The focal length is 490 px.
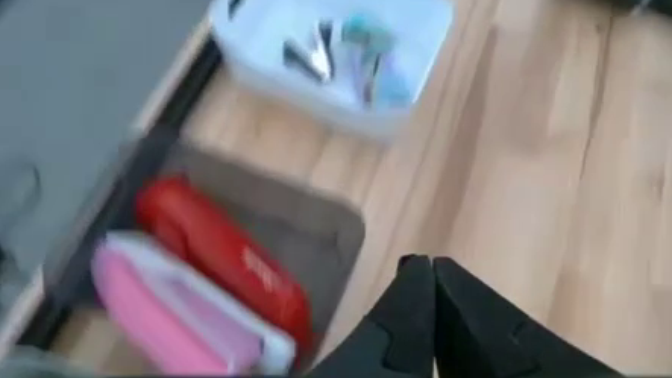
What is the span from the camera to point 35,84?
1444mm

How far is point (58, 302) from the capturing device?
0.40 metres

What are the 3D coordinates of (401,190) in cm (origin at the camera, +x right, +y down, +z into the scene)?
(6.5, 0.2, 47.3)

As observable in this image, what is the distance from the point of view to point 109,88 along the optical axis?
145.3cm

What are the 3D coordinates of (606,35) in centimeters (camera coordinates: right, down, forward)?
(32.9, -18.6, 56.5)

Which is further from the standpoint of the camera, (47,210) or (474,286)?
(47,210)

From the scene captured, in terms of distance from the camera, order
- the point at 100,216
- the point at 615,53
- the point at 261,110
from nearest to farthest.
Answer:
the point at 100,216 < the point at 261,110 < the point at 615,53

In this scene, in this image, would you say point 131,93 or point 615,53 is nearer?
point 615,53

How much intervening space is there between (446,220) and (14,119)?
135.6 cm

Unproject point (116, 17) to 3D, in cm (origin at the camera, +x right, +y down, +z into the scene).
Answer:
(-64.9, -51.1, 154.8)

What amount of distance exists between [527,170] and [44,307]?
44.4cm

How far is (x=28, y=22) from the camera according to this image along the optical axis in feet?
4.98

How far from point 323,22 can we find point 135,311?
0.33 metres

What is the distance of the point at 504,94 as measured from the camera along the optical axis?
523mm

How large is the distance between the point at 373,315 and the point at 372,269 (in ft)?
1.22

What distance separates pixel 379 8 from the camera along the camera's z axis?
49.2 cm

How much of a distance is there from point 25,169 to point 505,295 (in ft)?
4.34

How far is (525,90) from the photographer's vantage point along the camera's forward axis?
52.6cm

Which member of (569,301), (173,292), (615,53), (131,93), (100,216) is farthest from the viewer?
(131,93)

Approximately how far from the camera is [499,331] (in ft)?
0.22

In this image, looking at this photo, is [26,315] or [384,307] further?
[26,315]

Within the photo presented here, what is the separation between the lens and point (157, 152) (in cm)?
40.1
